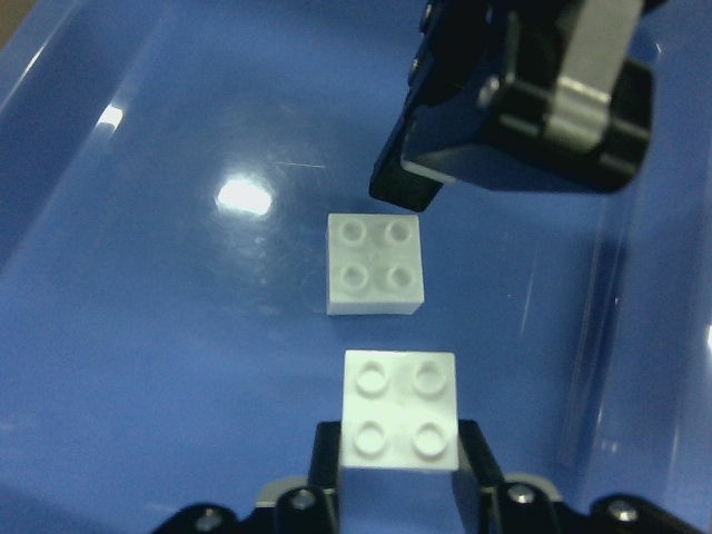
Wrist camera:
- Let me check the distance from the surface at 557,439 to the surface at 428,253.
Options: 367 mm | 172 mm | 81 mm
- 81 mm
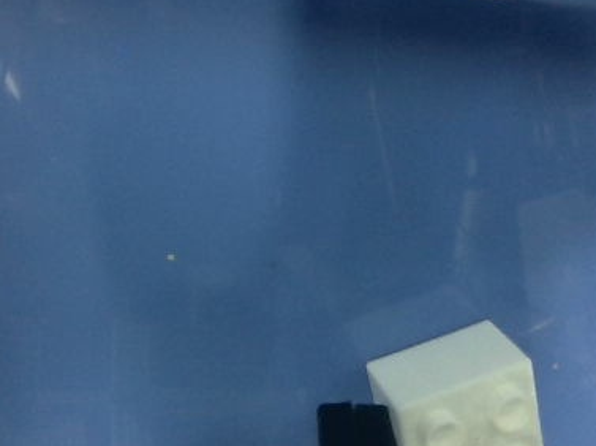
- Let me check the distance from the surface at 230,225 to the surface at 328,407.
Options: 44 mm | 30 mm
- 44 mm
